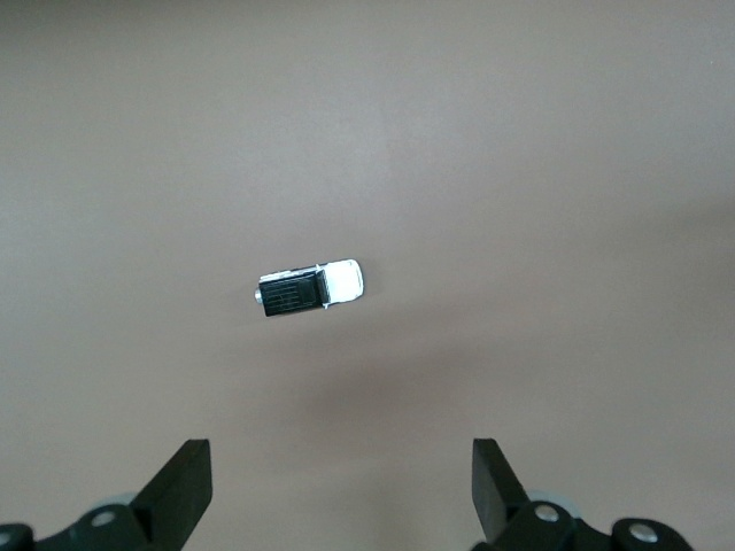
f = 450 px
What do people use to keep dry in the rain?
An umbrella or raincoat
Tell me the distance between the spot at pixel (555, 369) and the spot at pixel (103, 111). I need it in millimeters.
The spot at pixel (555, 369) and the spot at pixel (103, 111) are 661 mm apart.
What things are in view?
A toy car and two gripper fingers
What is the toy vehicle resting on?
The toy vehicle is on a plain, greyish-beige surface.
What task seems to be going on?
The gripper seems to be approaching a small object, perhaps to pick it up.
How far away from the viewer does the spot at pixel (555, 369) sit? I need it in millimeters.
In camera coordinates, the spot at pixel (555, 369) has a depth of 593 mm.
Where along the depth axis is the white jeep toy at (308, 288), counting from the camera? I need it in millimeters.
The distance between the lens and the white jeep toy at (308, 288) is 536 mm.
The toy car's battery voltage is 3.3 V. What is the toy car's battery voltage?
3.3 V
